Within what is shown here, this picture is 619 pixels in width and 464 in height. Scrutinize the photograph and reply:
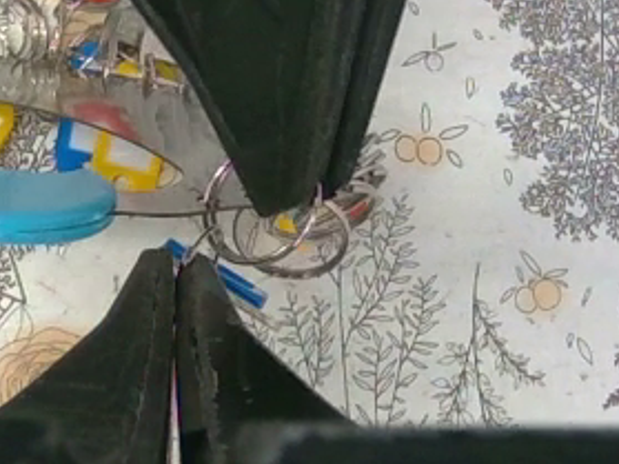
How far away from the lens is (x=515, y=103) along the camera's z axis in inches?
12.12

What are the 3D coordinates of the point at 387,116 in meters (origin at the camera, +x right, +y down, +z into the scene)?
(0.025, -0.039, 0.296)

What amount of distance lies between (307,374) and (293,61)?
0.531 ft

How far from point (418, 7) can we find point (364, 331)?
0.112 metres

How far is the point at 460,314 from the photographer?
294 millimetres

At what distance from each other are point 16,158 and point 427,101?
5.42 inches

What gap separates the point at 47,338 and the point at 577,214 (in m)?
0.180

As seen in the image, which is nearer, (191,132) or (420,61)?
(191,132)

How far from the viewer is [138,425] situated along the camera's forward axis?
0.257 ft

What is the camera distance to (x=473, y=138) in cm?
30.3

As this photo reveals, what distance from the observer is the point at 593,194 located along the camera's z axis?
31.1cm

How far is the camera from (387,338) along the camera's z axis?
0.287 meters

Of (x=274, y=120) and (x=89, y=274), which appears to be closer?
(x=274, y=120)

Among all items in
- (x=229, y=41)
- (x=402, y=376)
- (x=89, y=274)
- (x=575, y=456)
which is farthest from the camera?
(x=402, y=376)

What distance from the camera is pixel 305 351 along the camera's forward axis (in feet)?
0.920

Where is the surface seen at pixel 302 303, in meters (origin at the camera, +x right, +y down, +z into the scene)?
(-0.003, 0.022, 0.282)

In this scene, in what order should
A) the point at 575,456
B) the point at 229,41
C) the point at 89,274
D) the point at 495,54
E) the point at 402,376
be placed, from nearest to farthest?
the point at 575,456
the point at 229,41
the point at 89,274
the point at 402,376
the point at 495,54

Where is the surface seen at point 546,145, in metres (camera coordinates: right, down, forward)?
(0.080, -0.030, 0.309)

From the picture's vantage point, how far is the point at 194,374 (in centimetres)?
9.5

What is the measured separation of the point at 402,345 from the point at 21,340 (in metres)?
0.120

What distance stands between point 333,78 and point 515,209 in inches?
7.11

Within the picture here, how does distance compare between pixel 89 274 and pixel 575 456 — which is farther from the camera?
pixel 89 274

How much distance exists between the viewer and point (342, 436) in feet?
0.116
